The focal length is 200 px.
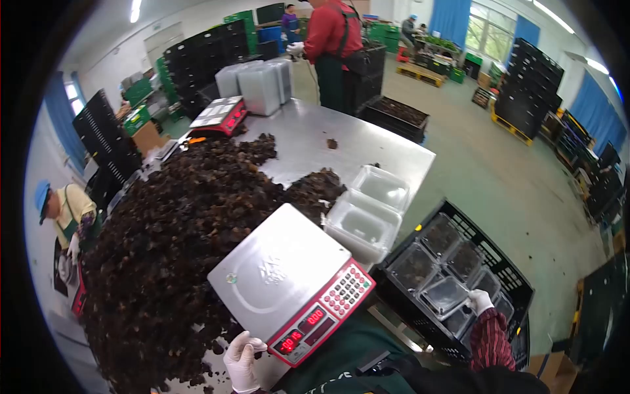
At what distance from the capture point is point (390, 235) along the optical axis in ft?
1.66

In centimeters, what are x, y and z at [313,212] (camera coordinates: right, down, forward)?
(-5.9, 1.7, 61.3)

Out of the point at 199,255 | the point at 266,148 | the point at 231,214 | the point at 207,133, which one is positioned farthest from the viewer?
the point at 207,133

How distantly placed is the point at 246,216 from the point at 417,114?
6.066 feet

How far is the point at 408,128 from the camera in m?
1.65

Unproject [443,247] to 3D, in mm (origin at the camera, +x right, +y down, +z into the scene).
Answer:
(401, 146, 643)

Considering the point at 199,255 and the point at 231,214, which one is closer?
the point at 199,255

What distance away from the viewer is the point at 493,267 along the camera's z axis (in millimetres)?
610

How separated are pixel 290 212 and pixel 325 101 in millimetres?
1134

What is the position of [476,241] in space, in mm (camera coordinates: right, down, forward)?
(563, 133, 634)

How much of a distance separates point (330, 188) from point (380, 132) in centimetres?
44.4

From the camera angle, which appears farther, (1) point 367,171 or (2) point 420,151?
(2) point 420,151

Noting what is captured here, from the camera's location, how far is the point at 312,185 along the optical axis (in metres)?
0.64

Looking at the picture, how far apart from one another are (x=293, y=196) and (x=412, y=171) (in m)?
0.46

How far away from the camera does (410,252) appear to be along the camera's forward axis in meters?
0.63

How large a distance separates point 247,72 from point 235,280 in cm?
101.5

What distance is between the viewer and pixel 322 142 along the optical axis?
82.3cm

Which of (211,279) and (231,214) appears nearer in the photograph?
(211,279)

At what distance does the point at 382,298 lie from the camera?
702 millimetres

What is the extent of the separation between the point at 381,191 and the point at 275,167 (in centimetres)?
41.3

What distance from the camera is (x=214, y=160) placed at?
0.66 m

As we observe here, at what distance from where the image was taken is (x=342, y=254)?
1.481 ft

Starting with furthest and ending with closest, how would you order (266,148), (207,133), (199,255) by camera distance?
(207,133) → (266,148) → (199,255)
